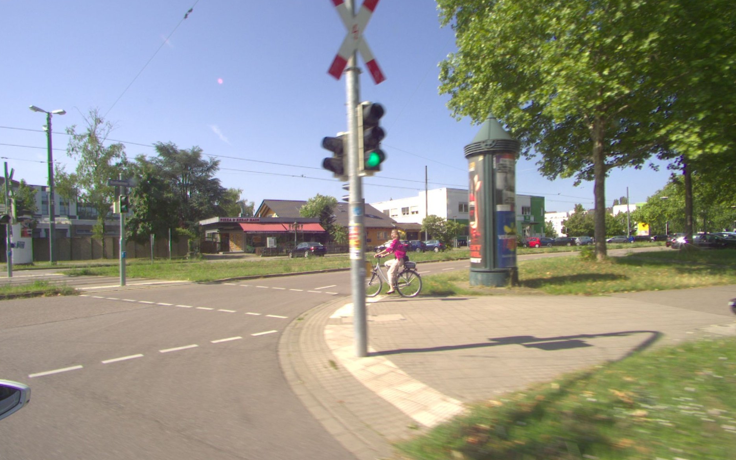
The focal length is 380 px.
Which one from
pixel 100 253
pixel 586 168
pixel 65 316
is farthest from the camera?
pixel 100 253

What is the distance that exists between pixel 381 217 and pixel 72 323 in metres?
55.7

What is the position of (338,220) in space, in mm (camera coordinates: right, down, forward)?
(-4225, -1300, 55625)

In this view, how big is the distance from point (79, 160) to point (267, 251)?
18538mm

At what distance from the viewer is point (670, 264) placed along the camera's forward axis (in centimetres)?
1725

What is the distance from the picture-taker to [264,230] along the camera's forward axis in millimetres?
42040

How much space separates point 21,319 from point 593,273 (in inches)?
671

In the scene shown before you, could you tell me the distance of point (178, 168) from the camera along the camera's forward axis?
208ft

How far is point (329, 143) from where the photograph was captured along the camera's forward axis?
5.13m

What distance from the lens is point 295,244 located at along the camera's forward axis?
47.0 metres

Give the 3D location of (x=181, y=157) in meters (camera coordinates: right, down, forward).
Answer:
(-30.41, -11.37, 63.30)

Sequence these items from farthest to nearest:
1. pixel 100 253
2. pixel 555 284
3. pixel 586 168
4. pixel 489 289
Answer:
pixel 100 253
pixel 586 168
pixel 555 284
pixel 489 289

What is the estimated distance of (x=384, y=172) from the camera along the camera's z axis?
4.98m

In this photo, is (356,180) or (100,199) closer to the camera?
(356,180)

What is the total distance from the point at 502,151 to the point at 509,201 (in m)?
1.48

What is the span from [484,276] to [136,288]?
11096 mm

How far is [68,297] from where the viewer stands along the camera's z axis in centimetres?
1058

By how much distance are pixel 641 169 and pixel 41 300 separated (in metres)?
25.5

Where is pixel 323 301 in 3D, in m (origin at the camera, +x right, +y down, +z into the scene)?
(-1.18, 1.83, 10.16)

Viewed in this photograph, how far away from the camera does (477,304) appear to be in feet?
31.2

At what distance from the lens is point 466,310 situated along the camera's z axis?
28.2 ft

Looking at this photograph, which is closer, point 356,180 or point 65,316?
point 356,180

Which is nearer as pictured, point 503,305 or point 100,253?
point 503,305
